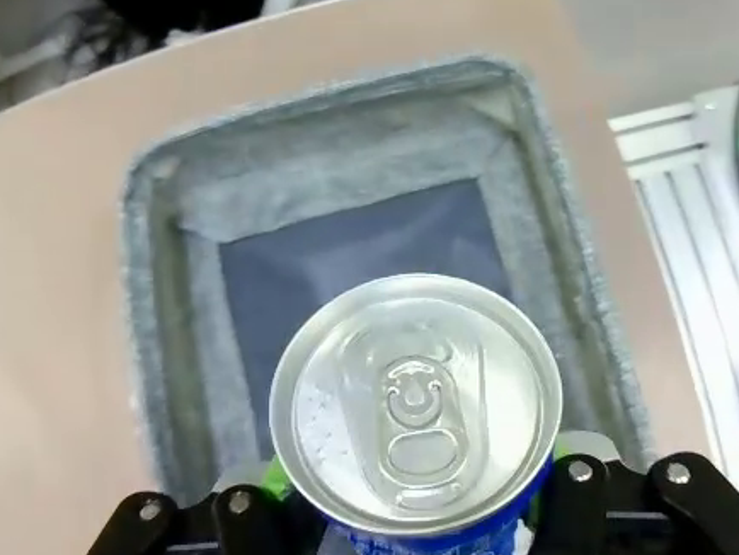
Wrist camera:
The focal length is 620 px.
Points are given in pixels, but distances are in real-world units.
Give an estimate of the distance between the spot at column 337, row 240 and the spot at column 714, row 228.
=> 33.8 cm
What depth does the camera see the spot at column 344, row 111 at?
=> 33.2 cm
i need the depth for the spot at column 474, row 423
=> 10.4 cm
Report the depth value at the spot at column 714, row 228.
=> 47.8 cm
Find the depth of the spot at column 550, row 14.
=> 38.9 cm
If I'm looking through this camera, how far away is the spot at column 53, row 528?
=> 34.8 cm
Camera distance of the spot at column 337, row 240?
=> 36.1 cm
